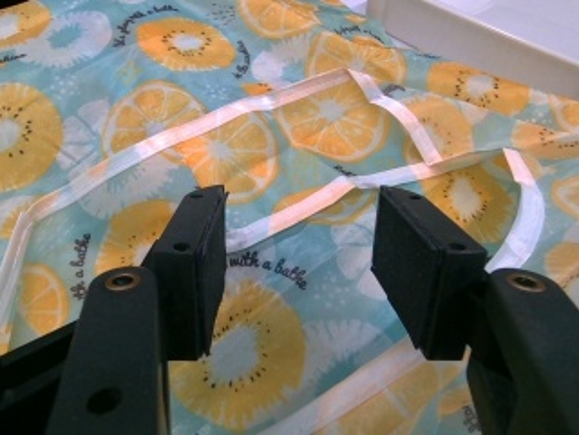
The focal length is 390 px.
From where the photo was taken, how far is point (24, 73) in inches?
7.07

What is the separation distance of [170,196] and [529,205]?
0.14 metres

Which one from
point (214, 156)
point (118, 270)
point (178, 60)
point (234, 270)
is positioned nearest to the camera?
point (118, 270)

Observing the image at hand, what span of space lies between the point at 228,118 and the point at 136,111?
42mm

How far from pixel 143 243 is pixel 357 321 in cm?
8.7

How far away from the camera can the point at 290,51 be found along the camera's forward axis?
20.5 centimetres

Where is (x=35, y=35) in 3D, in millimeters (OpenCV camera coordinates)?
(-127, -91, 190)

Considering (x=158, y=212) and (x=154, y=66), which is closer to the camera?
(x=158, y=212)

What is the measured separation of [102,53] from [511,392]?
0.20 metres

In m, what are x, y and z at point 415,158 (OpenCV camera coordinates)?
(0.053, -0.025, 0.167)

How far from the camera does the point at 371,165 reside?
0.550 feet

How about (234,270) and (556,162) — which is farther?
(556,162)

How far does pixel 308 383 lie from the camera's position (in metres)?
0.13

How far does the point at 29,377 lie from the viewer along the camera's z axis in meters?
0.06

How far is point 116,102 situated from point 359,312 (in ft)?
0.45

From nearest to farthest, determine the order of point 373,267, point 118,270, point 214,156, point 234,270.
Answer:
1. point 118,270
2. point 373,267
3. point 234,270
4. point 214,156

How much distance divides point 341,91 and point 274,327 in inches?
4.34

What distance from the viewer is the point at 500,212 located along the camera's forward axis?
0.516ft

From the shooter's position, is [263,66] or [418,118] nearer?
[418,118]

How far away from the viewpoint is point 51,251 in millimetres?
154

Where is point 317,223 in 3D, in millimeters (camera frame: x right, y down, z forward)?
(10, 2, 148)

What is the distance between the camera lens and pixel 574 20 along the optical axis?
31.3cm

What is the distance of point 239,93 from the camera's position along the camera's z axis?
180mm
